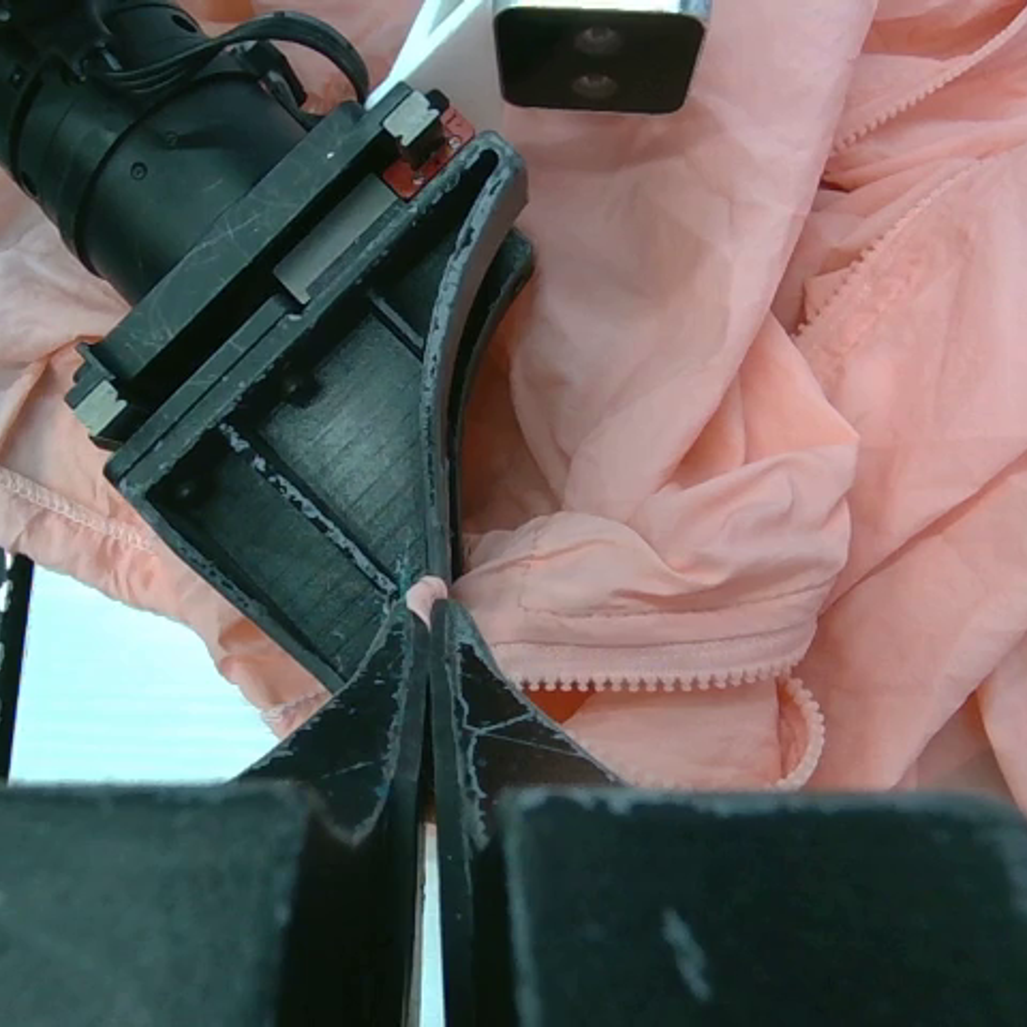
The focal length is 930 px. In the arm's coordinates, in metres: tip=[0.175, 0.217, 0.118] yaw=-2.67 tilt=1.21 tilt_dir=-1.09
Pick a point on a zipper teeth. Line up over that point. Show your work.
Zipper teeth: pixel (726, 679)
Where the gripper would land: (437, 706)
Error right in the image ≈ 0.059 m
Error up in the image ≈ -0.003 m
Image right, in the arm's axes = (cos(yaw), sin(yaw)) = (cos(-2.67), sin(-2.67)) = (-0.891, -0.454)
Image up, in the arm's axes = (-sin(yaw), cos(yaw)) = (0.454, -0.891)
Move = error right * image right + error up * image up = 0.059 * (-0.891, -0.454) + (-0.003) * (0.454, -0.891) = (-0.054, -0.024) m
New position = tip + move = (0.175, 0.217) + (-0.054, -0.024) = (0.121, 0.193) m
Distance to move = sqrt((-0.054)^2 + (-0.024)^2) = 0.059 m
Already lined up (within 0.02 m)? 0.059 >= 0.02, so no
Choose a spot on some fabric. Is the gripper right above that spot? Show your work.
Fabric: pixel (908, 491)
Where the gripper would land: (437, 706)
Error right in the image ≈ 0.111 m
Error up in the image ≈ 0.043 m
Image right, in the arm's axes = (cos(yaw), sin(yaw)) = (cos(-2.67), sin(-2.67)) = (-0.891, -0.454)
Image up, in the arm's axes = (-sin(yaw), cos(yaw)) = (0.454, -0.891)
Move = error right * image right + error up * image up = 0.111 * (-0.891, -0.454) + 0.043 * (0.454, -0.891) = (-0.079, -0.089) m
New position = tip + move = (0.175, 0.217) + (-0.079, -0.089) = (0.096, 0.128) m
Distance to move = sqrt((-0.079)^2 + (-0.089)^2) = 0.119 m
Lined up (within 0.02 m)? 0.119 >= 0.02, so no
